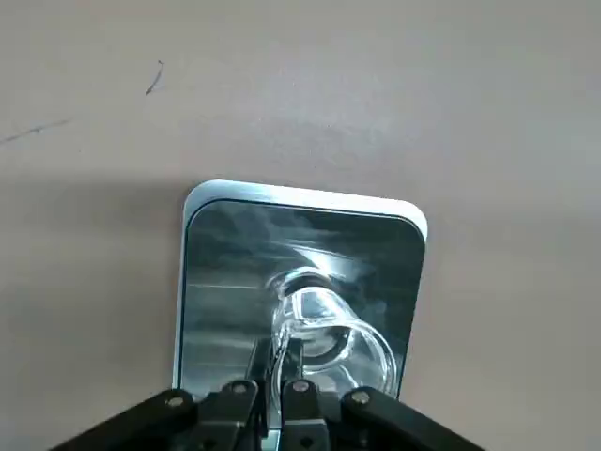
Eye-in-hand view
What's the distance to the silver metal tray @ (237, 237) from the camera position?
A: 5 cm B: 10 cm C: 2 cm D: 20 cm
D
